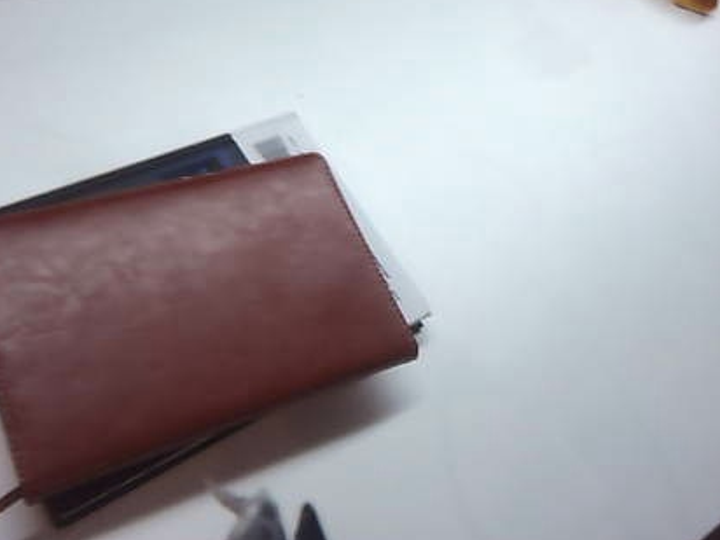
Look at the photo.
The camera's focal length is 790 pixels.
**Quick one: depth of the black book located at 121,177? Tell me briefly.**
From the viewpoint of this photo, the black book located at 121,177 is 0.492 m away.

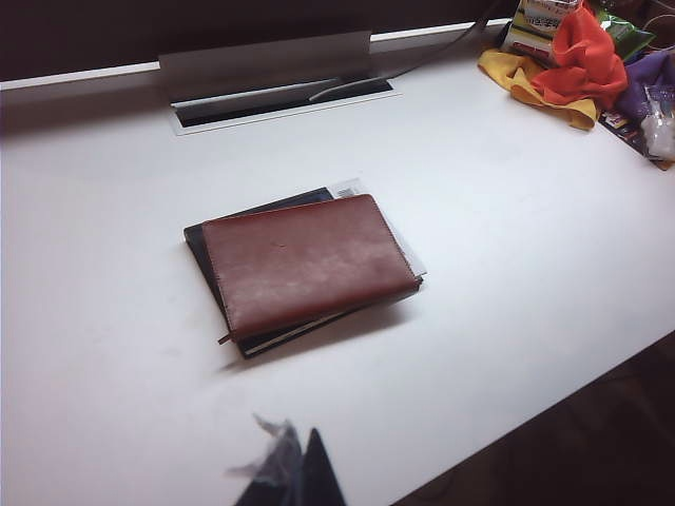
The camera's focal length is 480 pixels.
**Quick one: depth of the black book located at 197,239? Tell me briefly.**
From the viewpoint of this photo, the black book located at 197,239 is 0.564 m away.

